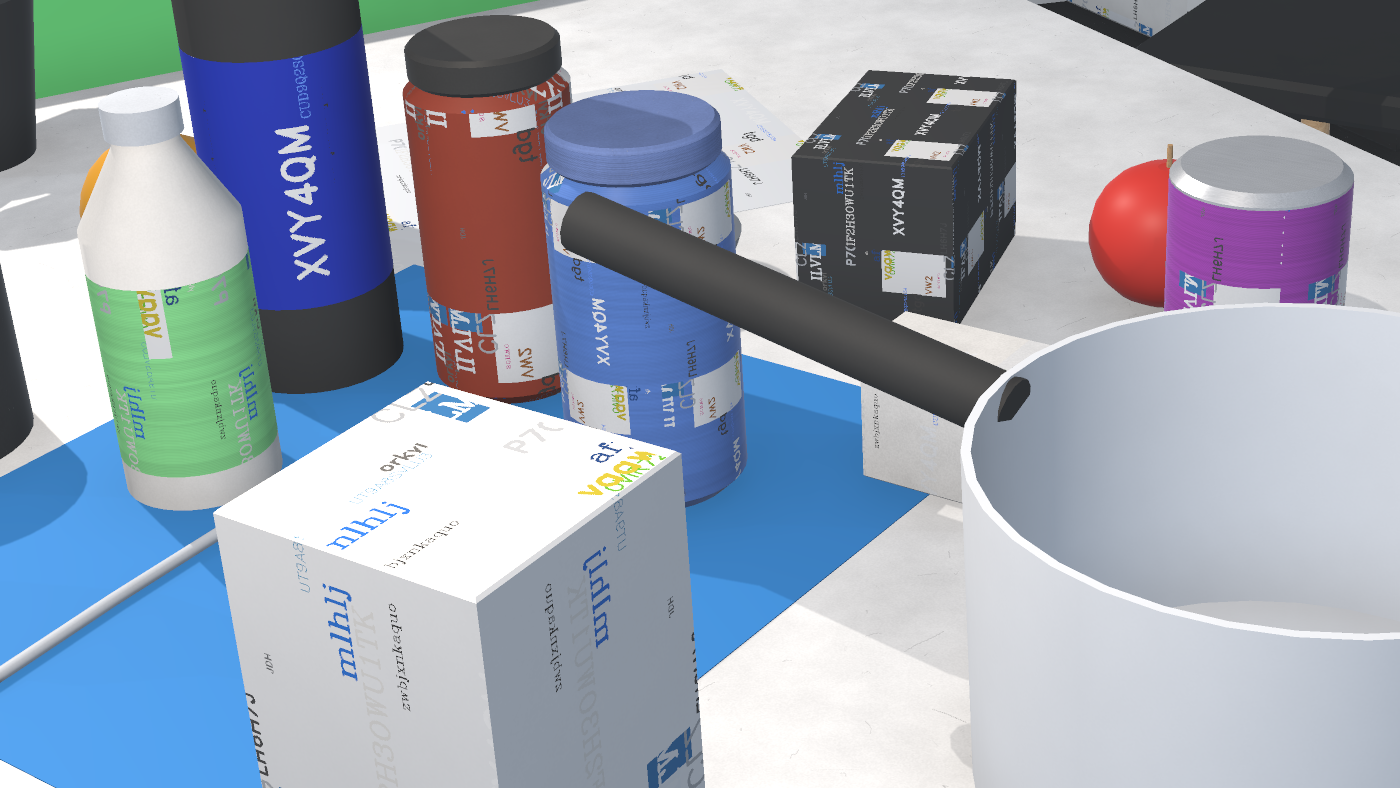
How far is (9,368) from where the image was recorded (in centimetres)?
94.9

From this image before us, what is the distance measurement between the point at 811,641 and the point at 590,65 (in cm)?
64.1

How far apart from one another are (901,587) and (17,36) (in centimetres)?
65.8

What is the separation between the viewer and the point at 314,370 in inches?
38.64

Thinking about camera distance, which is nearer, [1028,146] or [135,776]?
[135,776]

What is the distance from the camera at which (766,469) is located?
90.2 cm

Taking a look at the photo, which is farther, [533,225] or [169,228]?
[533,225]

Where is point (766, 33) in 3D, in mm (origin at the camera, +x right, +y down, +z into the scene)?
(41, -220, 1392)

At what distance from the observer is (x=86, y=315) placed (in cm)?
107.5

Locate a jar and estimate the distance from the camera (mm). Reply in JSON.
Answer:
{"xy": [486, 198], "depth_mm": 917}

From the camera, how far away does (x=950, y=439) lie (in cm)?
85.8

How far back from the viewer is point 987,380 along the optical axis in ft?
2.33

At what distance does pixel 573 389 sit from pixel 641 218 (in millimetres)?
111

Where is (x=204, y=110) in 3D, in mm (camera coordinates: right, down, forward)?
(-204, -117, 938)

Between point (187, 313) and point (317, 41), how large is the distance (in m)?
0.13

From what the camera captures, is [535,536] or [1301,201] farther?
[1301,201]

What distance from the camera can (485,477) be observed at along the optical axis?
19.05 inches

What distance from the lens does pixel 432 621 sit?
0.45 meters
